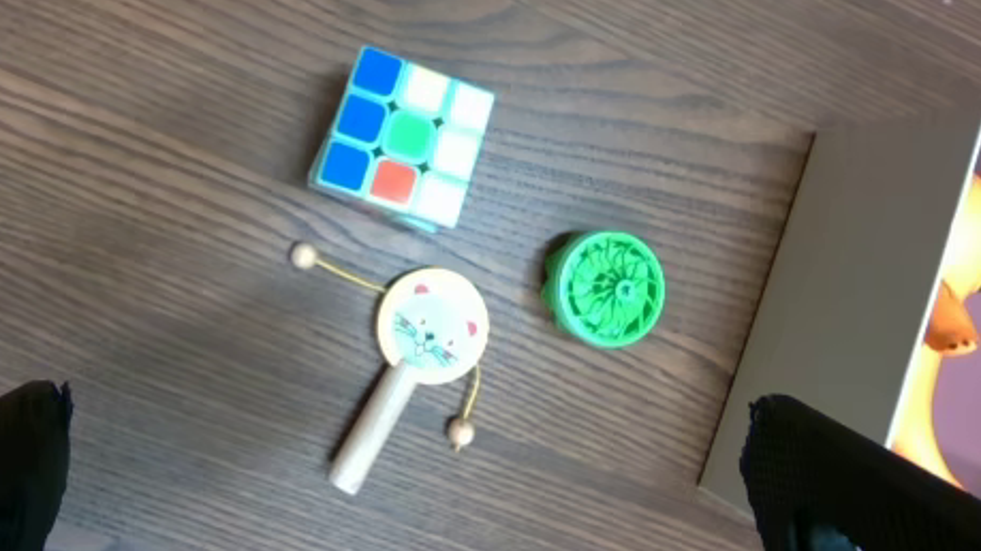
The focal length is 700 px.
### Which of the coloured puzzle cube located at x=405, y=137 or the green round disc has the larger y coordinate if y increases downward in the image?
the green round disc

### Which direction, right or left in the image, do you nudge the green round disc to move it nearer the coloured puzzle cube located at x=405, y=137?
left

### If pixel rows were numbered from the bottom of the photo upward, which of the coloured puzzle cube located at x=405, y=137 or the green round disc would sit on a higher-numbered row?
the coloured puzzle cube

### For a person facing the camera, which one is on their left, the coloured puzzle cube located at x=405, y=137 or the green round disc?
the green round disc

